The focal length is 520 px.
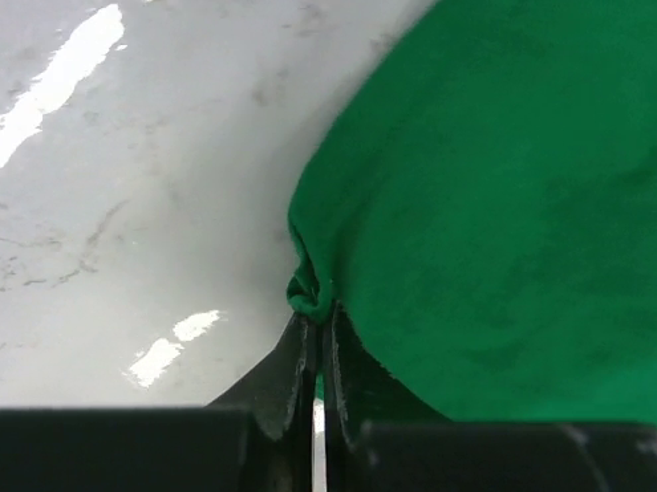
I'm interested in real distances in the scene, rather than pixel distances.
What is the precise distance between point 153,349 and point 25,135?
0.068 meters

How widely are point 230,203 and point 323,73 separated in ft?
0.141

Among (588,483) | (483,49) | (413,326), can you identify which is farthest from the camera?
(413,326)

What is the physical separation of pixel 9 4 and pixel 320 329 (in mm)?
102

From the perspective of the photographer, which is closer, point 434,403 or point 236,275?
point 236,275

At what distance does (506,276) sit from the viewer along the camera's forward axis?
0.554ft

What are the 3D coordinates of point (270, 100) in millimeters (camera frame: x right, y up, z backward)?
(-15, 38, -137)

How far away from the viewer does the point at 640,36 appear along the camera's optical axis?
0.146m

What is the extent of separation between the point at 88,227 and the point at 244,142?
47mm

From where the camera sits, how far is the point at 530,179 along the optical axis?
0.519 ft

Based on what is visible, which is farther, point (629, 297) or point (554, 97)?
point (629, 297)

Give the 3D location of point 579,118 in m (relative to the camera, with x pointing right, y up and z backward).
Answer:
(0.074, 0.037, -0.153)

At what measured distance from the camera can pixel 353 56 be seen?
13.8cm

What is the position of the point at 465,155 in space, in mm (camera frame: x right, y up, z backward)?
(40, 26, -152)

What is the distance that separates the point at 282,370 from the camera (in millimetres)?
96

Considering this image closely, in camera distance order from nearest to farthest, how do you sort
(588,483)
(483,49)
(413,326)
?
1. (588,483)
2. (483,49)
3. (413,326)

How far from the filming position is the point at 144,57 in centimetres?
12.6

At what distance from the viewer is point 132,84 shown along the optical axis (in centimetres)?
12.8

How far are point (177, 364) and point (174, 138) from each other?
0.069 metres

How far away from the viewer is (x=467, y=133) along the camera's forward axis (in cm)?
15.0

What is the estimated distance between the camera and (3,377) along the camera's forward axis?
14.7cm
